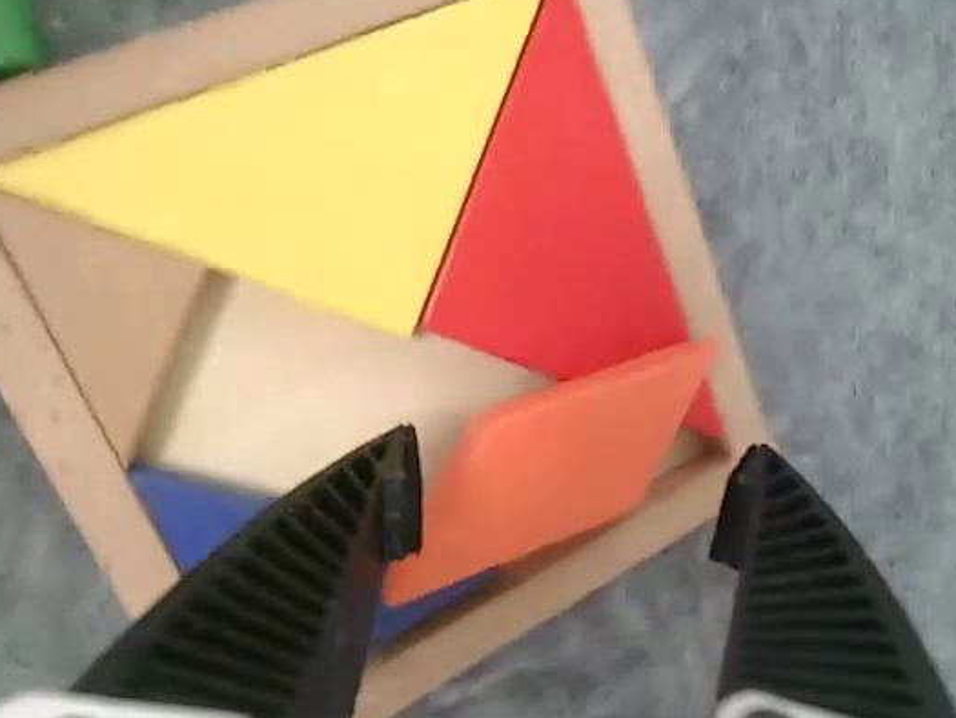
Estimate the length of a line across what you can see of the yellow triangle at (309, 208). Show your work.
True span: about 4.1 cm
Edges: (262, 74), (348, 316)
Span in pixels = sqrt((348 - 262)^2 + (316 - 74)^2) = 257 px
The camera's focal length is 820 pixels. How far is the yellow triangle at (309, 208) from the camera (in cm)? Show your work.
Distance from the camera = focal length * true span / span in pixels = 820 * 4.1 / 257 = 13.1 cm
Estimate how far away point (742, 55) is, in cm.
17.0
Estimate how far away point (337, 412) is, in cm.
14.2
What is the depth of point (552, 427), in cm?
13.7
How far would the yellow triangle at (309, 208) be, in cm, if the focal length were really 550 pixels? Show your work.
Distance from the camera = focal length * true span / span in pixels = 550 * 4.1 / 257 = 8.8 cm
